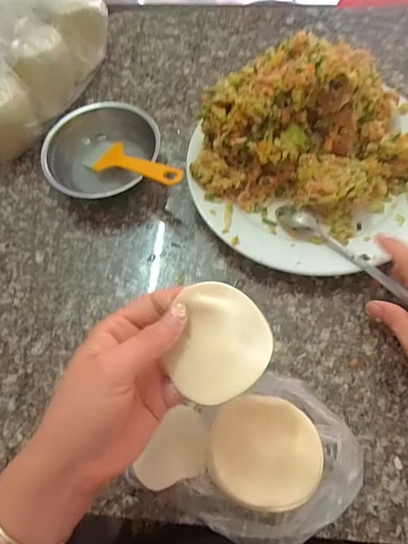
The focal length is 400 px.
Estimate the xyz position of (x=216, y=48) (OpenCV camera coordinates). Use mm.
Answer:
(16, -285, 517)

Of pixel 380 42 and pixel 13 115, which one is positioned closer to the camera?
pixel 13 115

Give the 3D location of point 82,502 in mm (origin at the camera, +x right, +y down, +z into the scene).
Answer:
(-69, 131, 229)

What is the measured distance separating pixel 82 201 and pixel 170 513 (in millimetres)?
308

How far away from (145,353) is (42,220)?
26.3 centimetres

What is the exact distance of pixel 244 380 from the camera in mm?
222

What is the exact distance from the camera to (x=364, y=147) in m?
0.388

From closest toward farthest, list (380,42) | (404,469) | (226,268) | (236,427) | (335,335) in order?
1. (236,427)
2. (404,469)
3. (335,335)
4. (226,268)
5. (380,42)

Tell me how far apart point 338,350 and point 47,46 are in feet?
1.420

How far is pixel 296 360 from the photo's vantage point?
34.9cm

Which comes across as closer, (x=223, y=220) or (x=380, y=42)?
(x=223, y=220)

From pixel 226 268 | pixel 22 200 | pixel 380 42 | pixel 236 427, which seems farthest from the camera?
pixel 380 42

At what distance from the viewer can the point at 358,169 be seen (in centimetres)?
37.3

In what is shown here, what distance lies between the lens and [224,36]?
1.721ft

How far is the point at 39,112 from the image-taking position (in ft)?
1.510

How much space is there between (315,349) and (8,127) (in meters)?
0.386

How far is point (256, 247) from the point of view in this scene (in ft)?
1.213

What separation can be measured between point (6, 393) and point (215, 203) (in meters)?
0.257

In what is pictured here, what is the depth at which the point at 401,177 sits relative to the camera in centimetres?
38.9

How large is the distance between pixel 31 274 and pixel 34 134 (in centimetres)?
16.8

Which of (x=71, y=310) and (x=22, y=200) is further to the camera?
(x=22, y=200)

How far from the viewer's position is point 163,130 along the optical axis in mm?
470

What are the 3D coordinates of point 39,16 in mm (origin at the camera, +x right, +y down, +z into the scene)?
(-182, -282, 447)
